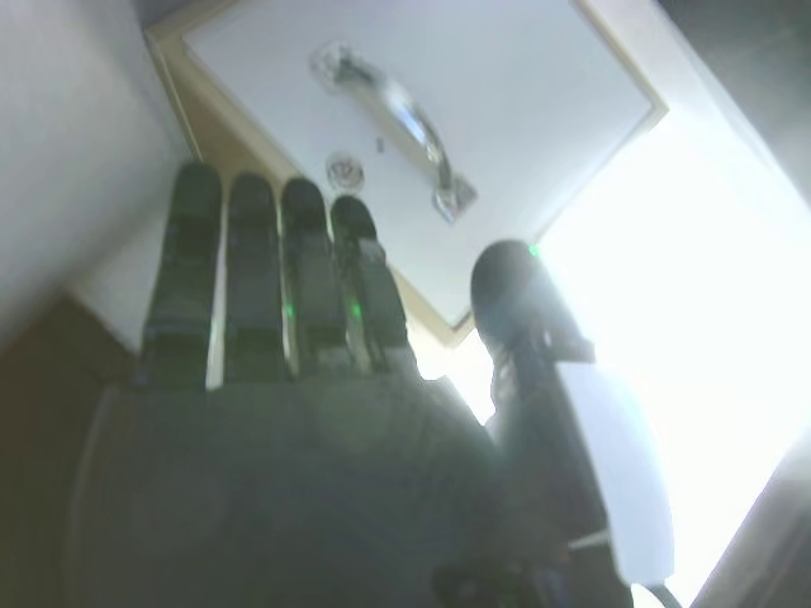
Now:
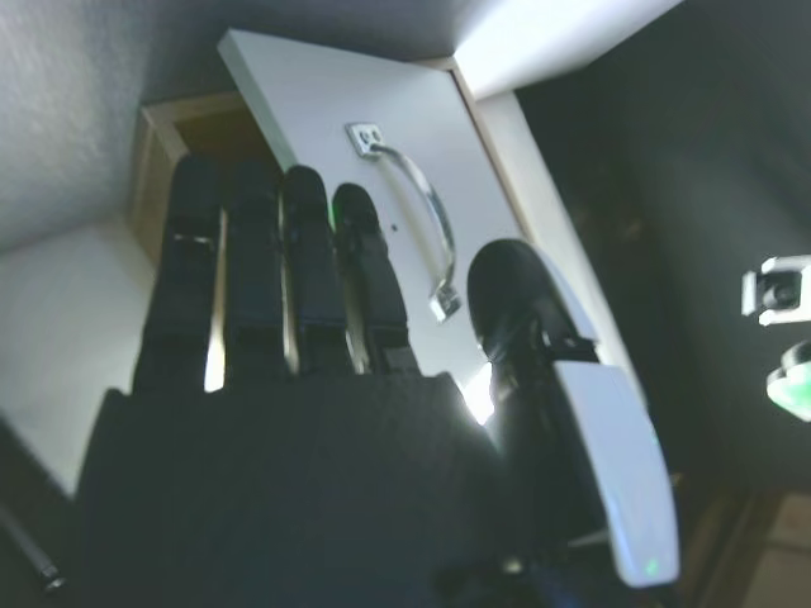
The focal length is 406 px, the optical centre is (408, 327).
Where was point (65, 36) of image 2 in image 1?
out of view
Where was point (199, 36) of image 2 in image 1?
out of view
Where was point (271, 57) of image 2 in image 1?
out of view
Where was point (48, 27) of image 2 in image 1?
out of view
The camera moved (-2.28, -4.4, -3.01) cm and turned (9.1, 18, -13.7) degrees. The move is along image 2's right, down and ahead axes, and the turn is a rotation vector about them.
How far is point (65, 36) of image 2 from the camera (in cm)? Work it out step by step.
Same point in image 1: out of view, so can't triangulate
Estimated depth ≈ 16.4 cm
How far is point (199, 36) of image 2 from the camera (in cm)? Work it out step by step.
Same point in image 1: out of view, so can't triangulate
Estimated depth ≈ 20.9 cm
